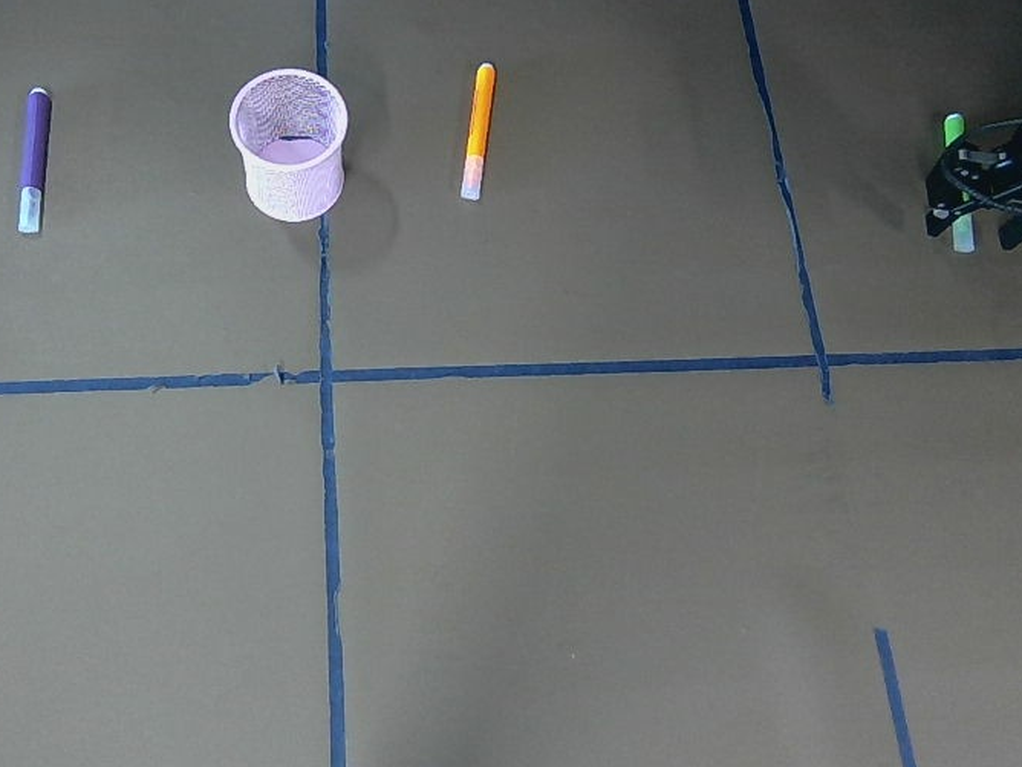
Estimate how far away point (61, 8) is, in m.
0.965
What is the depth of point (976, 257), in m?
0.903
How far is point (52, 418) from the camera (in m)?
0.814
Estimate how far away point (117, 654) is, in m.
0.749
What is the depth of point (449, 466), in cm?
81.1
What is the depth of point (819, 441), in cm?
83.4
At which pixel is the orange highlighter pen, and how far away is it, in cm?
(484, 83), 94.5 cm
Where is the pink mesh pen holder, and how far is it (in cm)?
(288, 124), 91.1 cm
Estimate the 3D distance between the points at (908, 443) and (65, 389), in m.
0.665
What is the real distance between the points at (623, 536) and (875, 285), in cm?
31.3
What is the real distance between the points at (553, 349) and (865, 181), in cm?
32.8
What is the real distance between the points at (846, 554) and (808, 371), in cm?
14.4
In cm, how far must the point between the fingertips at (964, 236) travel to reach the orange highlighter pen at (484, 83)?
42.9
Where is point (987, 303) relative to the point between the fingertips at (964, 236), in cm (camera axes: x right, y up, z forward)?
1.5, -5.7, -0.8
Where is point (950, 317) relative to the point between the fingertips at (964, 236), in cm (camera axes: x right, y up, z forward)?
-1.8, -6.8, -1.2
